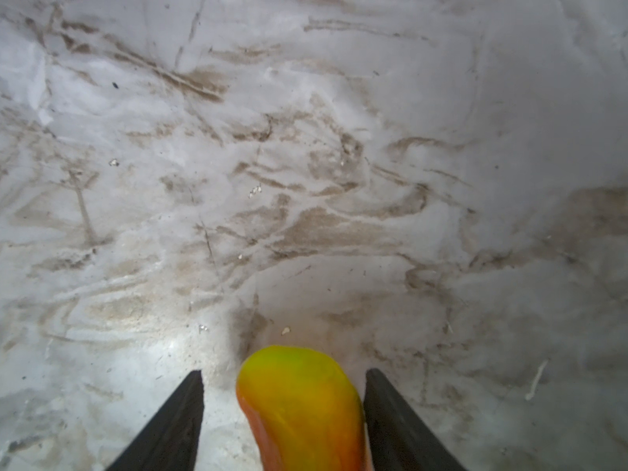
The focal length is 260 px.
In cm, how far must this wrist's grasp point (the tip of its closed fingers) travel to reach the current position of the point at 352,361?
3.7

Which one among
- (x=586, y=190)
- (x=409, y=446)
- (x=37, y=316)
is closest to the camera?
(x=409, y=446)

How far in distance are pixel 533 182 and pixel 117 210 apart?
182 mm

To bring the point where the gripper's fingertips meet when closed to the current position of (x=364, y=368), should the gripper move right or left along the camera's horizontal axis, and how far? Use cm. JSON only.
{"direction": "right", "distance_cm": 3.3}

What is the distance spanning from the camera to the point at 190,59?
0.360ft

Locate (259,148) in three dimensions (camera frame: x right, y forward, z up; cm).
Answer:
(-2.5, 11.3, 3.6)

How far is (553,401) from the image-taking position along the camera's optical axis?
0.13m

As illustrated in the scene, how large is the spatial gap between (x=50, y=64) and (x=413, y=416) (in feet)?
0.61

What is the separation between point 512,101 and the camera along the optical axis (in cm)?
12.3

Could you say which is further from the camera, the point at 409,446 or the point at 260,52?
the point at 260,52

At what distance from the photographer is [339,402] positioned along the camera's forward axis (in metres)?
0.09

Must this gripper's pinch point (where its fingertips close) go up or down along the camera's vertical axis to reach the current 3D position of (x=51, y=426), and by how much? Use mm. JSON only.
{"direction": "down", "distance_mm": 31}

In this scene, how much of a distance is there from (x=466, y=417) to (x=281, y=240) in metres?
0.11

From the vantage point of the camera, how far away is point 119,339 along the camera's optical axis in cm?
10.9

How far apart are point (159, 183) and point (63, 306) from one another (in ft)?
0.22

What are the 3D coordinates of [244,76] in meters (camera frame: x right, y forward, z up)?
(-0.031, 0.112, 0.065)

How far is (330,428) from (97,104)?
15.0 cm

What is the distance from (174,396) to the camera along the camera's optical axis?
74 millimetres

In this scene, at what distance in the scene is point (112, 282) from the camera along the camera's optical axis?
0.11 meters

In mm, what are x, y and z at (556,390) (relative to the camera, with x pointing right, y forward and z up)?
(103, 127, -62)

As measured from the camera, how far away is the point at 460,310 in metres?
0.12

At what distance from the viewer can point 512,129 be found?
12.3 cm

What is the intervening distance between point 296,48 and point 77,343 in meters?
0.16

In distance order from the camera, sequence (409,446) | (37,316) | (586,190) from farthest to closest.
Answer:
(586,190), (37,316), (409,446)

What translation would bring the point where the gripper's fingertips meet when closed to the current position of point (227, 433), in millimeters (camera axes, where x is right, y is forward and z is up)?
(-27, 20, -33)

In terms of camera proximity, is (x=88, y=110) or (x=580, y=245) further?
(x=580, y=245)

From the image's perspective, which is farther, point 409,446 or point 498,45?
point 498,45
